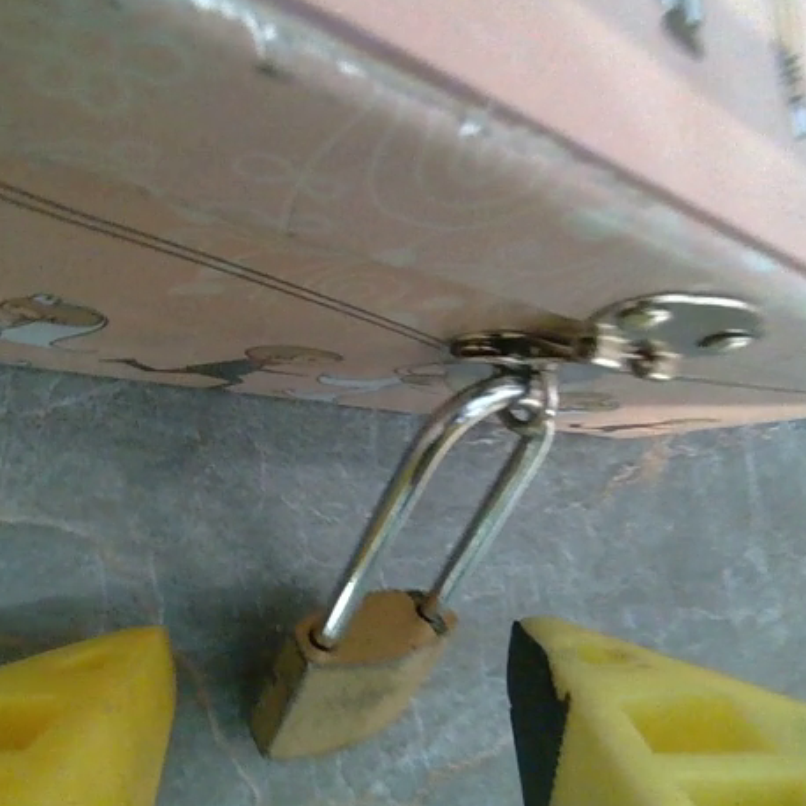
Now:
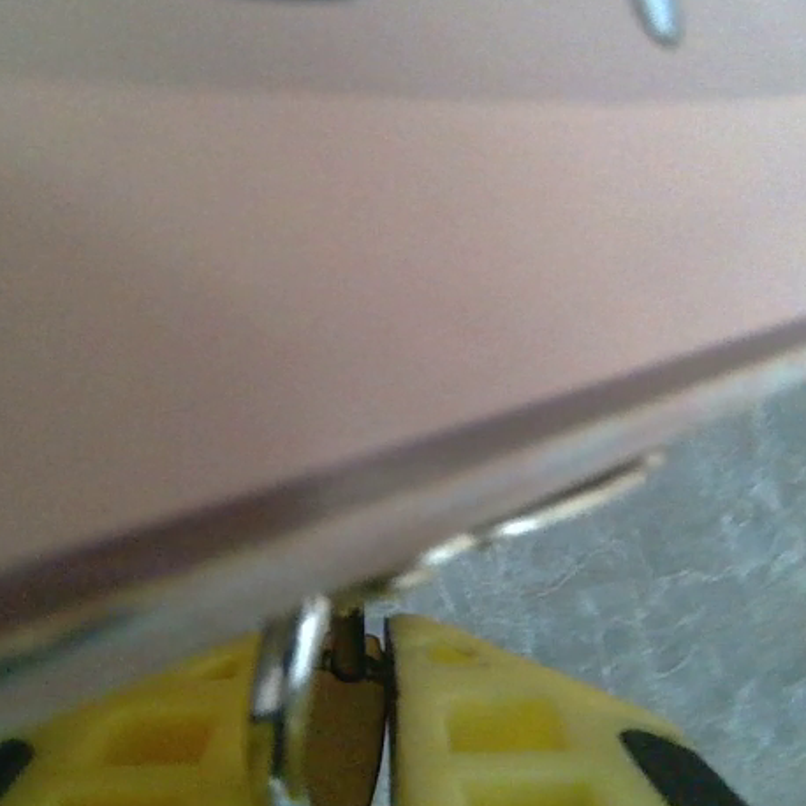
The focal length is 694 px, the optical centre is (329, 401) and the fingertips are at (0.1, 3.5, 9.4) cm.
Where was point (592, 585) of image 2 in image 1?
[631, 603]
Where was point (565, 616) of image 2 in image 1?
[613, 624]
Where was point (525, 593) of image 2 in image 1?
[586, 599]
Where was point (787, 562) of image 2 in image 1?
[769, 617]
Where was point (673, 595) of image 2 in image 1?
[686, 624]
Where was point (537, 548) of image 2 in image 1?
[597, 567]
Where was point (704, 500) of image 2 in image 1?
[712, 554]
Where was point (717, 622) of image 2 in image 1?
[717, 653]
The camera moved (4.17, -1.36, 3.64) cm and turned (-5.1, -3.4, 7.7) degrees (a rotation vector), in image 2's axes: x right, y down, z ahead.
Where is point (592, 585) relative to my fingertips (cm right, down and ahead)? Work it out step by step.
Match in image 1: (631, 603)
Lens distortion: small
With the camera's turn undone = (631, 603) rotated by (5.1, 3.4, -7.7) degrees = (696, 497)
Parallax in x = 696 − 592 = 104 px
Pixels from centre = 696 − 329 = 367 px
Depth = (focal length × move right − pixels from centre × move ahead) ÷ parallax = (694 × 4.17 − 367 × 3.64) ÷ 104 = (2893.98 − 1335.88) ÷ 104 = 1558.1 ÷ 104 = 15.0 cm
Right of the camera = (x − centre x) × depth ÷ focal length = (592 − 329) × 15.0 ÷ 694 = 5.7 cm
Down from the camera = (y − centre y) × depth ÷ focal length = (585 − 401) × 15.0 ÷ 694 = 4.0 cm
From the fingertips = (right, down, depth) − fingertips = (5.7, 4.0, 15.0) − (0.1, 3.5, 9.4) = (5.6, 0.5, 5.6) cm
Between the fingers? no
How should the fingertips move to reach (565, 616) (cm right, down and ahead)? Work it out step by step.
Match in image 1: (613, 624)
Lens distortion: small
With the camera's turn undone = (613, 624) rotated by (5.1, 3.4, -7.7) degrees = (679, 520)
Parallax in x = 679 − 565 = 114 px
Pixels from centre = 679 − 329 = 350 px
Depth = (focal length × move right − pixels from centre × move ahead) ÷ parallax = (694 × 4.17 − 350 × 3.64) ÷ 114 = (2893.98 − 1274) ÷ 114 = 1619.98 ÷ 114 = 14.2 cm
Right of the camera = (x − centre x) × depth ÷ focal length = (565 − 329) × 14.2 ÷ 694 = 4.8 cm
Down from the camera = (y − centre y) × depth ÷ focal length = (616 − 401) × 14.2 ÷ 694 = 4.4 cm
From the fingertips = (right, down, depth) − fingertips = (4.8, 4.4, 14.2) − (0.1, 3.5, 9.4) = (4.7, 0.9, 4.8) cm
Between the fingers? no
